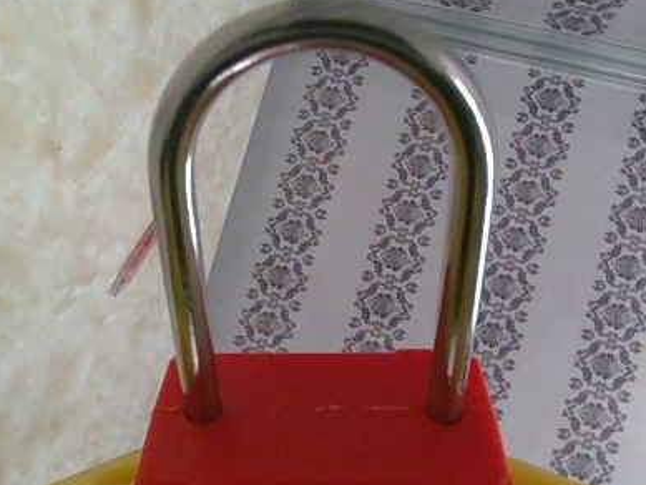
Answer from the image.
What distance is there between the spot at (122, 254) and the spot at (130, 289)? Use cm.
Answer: around 4.7 cm
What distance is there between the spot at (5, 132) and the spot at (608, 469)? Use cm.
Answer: around 71.5 cm
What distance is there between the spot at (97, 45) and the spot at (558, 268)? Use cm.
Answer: around 58.7 cm
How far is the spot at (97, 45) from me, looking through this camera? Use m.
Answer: around 0.407 m
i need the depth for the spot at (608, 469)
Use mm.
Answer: around 746 mm
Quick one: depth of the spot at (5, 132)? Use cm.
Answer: around 34.3 cm
